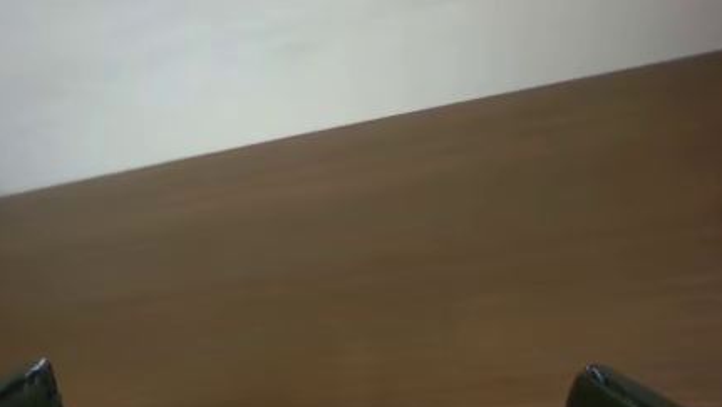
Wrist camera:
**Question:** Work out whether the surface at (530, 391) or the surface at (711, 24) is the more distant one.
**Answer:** Of the surface at (530, 391) and the surface at (711, 24), the camera is farther from the surface at (711, 24).

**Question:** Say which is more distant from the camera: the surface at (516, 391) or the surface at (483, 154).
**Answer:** Of the surface at (516, 391) and the surface at (483, 154), the more remote from the camera is the surface at (483, 154).

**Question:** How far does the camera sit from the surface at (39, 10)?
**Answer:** The distance from the camera to the surface at (39, 10) is 55.2 cm.

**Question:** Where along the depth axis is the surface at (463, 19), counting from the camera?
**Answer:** The surface at (463, 19) sits 57.6 cm from the camera.

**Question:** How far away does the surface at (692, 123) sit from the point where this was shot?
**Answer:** The photo places the surface at (692, 123) at a depth of 48.4 cm.

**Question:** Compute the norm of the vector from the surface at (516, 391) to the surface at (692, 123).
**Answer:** The surface at (516, 391) and the surface at (692, 123) sit about 32.4 cm from each other.

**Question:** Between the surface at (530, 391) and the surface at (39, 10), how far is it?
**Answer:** The distance separating the surface at (39, 10) and the surface at (530, 391) is roughly 59.2 cm.

